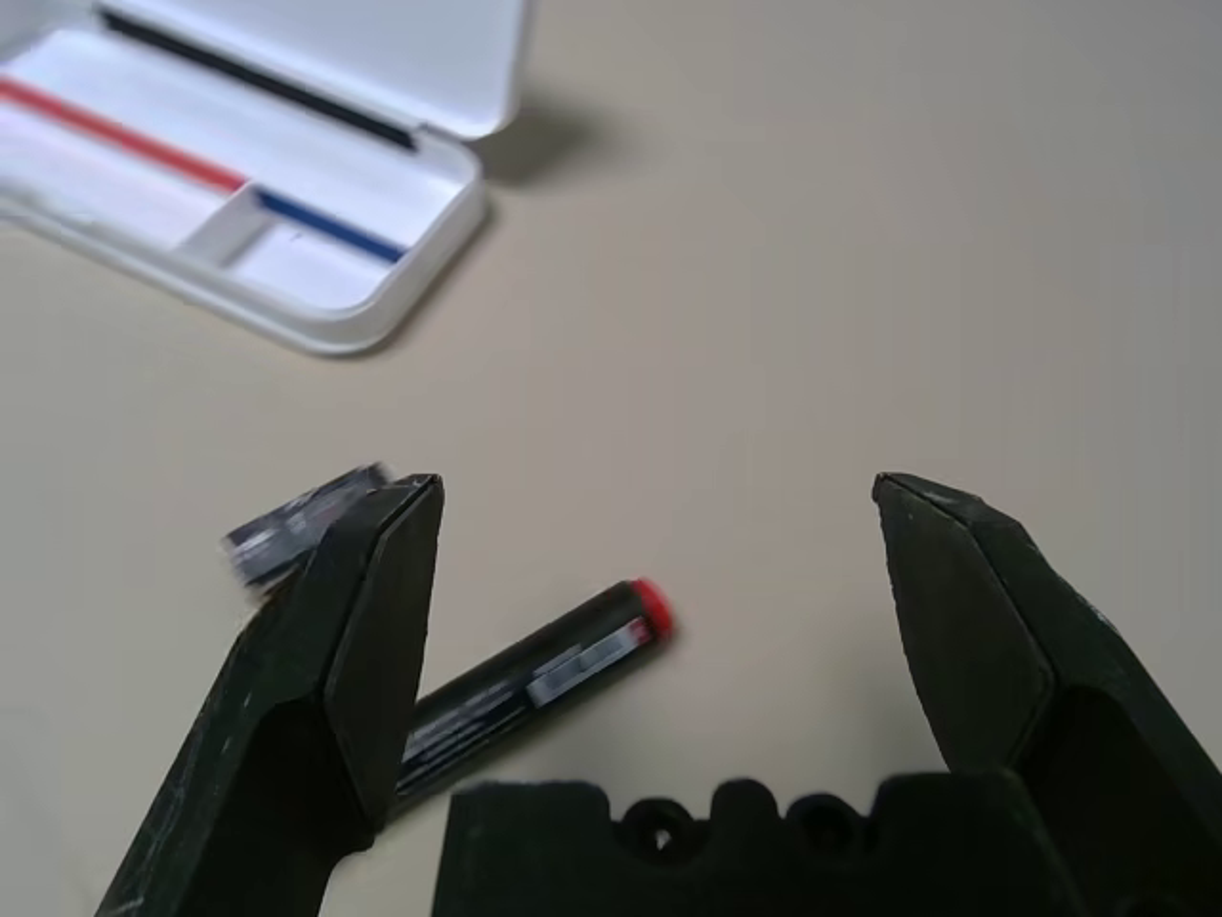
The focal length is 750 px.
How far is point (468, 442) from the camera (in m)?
0.217
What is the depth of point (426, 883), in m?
0.161
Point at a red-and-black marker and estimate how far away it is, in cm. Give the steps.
Pixel: (562, 663)
Edge pixels: (495, 656), (537, 721)
Span in pixels = √((537 − 495)² + (721 − 656)²) = 77 px
True span ≈ 1.7 cm
Depth = focal length × true span ÷ span in pixels = 750 × 1.7 ÷ 77 = 16.6 cm
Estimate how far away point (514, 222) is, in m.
0.262
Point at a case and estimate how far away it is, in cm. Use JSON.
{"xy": [260, 157], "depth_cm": 25.7}
